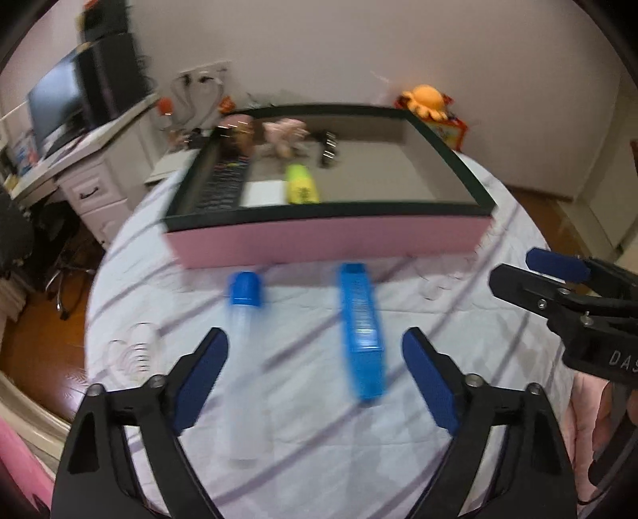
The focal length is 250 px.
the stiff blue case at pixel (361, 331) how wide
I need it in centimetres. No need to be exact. 3
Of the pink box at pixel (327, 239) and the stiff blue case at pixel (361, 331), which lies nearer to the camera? stiff blue case
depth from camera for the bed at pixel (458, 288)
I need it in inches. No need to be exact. 7
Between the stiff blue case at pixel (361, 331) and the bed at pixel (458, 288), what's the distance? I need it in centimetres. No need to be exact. 10
